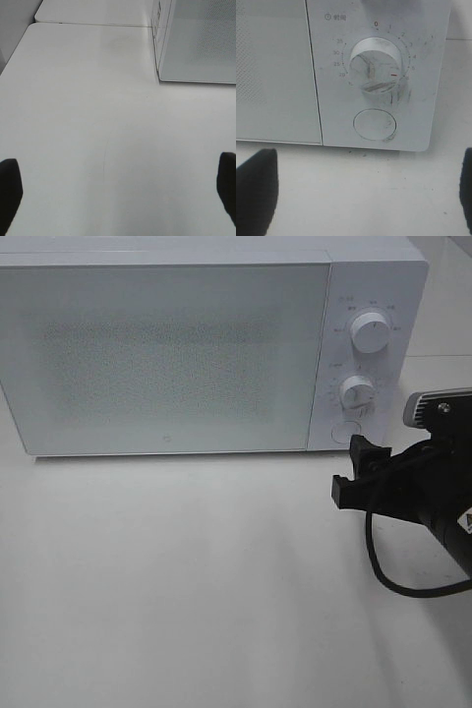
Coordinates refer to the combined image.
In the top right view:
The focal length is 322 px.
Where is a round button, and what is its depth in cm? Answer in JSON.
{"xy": [374, 125], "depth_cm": 26.9}
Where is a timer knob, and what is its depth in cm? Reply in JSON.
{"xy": [377, 65], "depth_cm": 21.5}
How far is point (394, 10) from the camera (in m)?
0.209
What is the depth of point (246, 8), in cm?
21.9
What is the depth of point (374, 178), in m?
0.283
